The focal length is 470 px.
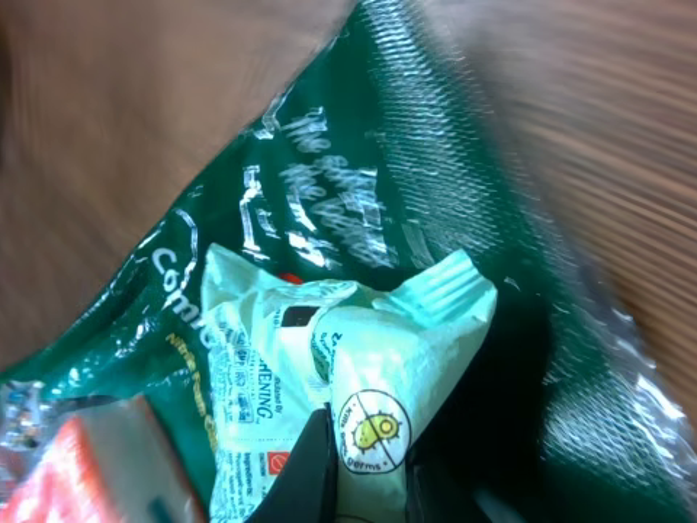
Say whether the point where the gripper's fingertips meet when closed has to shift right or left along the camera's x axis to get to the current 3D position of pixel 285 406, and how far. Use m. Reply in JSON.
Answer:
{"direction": "left", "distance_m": 0.018}

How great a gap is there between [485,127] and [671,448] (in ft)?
0.245

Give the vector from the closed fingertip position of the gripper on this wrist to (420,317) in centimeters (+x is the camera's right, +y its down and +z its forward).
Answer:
(1.0, -2.3, 0.0)

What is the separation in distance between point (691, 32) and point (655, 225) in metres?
0.037

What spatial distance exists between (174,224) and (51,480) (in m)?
0.083

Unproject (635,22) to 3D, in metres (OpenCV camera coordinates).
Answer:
(0.058, -0.048, 0.091)

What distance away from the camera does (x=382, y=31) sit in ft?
0.362

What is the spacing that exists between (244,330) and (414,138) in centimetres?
6.0

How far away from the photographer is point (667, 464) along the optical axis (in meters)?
0.084

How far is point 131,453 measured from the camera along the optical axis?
0.462 ft

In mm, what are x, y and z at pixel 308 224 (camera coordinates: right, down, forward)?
(-10, -9, 120)

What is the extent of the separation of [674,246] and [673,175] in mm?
14

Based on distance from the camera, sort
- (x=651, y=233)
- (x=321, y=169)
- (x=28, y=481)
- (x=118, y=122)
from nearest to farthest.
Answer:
(x=651, y=233)
(x=321, y=169)
(x=28, y=481)
(x=118, y=122)

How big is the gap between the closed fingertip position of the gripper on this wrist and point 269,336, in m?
0.030

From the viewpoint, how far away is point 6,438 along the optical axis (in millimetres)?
188

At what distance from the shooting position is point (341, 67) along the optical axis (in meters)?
0.115

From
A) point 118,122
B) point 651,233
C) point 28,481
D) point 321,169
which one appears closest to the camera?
point 651,233

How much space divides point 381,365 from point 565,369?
41mm

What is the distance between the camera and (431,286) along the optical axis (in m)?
0.097

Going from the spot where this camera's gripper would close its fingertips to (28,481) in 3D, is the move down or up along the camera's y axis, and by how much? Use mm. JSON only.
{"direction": "down", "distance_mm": 33}

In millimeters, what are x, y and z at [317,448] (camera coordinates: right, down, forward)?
(-5, 28, 70)

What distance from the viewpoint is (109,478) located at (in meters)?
0.134

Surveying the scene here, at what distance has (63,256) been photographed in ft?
0.736

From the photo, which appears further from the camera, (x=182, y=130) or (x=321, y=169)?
(x=182, y=130)

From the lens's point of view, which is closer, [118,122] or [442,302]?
[442,302]

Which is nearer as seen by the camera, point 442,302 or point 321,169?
point 442,302

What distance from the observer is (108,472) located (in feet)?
0.443
